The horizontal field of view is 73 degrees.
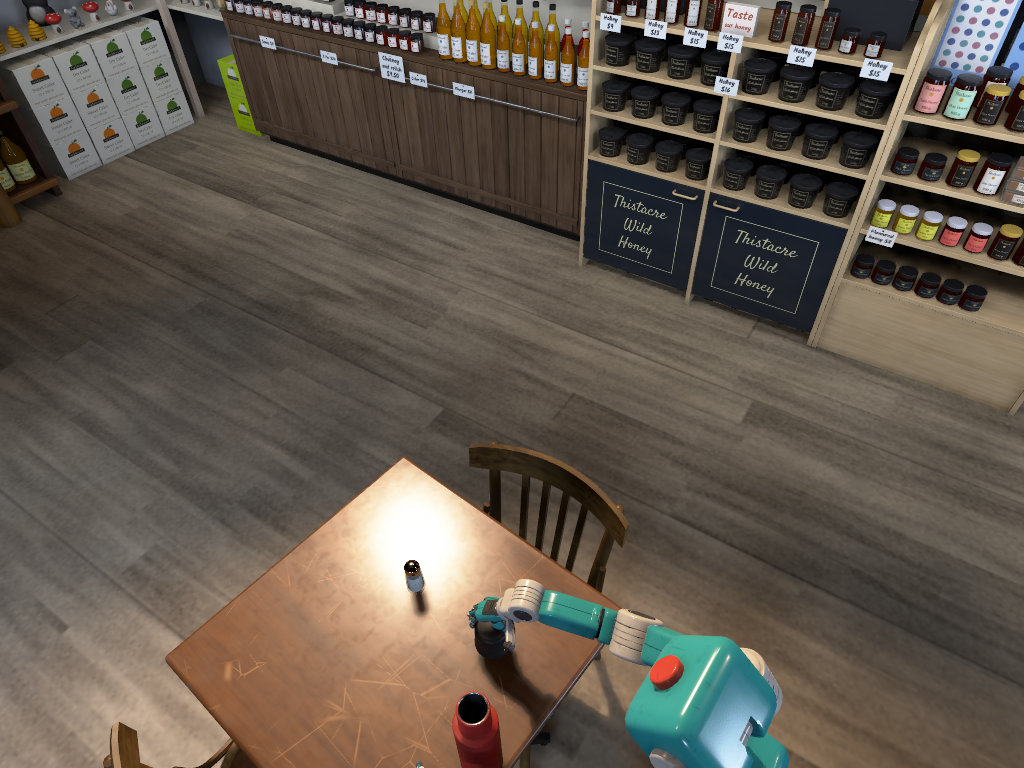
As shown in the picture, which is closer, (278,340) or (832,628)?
(832,628)

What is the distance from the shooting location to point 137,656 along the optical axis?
2179mm

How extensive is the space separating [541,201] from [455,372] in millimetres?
1162

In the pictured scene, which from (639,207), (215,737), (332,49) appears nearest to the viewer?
(215,737)

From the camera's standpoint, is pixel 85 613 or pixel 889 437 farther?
pixel 889 437

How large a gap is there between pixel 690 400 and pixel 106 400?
2509 mm

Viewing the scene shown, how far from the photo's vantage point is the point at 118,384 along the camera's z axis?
10.056 ft

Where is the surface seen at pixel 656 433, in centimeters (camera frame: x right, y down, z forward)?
(58.1, 19.9, 278.0)

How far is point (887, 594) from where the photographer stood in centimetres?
226.2

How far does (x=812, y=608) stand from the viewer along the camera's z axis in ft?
7.330

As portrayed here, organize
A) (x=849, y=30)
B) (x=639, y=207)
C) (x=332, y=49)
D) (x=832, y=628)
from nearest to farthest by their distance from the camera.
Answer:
(x=832, y=628) < (x=849, y=30) < (x=639, y=207) < (x=332, y=49)

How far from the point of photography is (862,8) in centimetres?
238.2

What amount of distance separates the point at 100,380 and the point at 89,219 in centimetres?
152.0

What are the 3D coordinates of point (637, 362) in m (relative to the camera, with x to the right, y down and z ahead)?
(0.559, -0.096, 3.079)

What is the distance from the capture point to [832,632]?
217.6cm

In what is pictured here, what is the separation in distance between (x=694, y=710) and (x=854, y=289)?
252.6 centimetres

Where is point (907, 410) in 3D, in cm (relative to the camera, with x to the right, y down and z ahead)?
(162.1, 10.9, 283.3)

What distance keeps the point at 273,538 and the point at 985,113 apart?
9.203ft

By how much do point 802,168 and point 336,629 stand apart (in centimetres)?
251.9

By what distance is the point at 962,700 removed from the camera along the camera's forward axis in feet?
6.628

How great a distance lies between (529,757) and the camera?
5.926 feet

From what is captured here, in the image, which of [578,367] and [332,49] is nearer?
[578,367]

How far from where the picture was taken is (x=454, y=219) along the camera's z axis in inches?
156.25
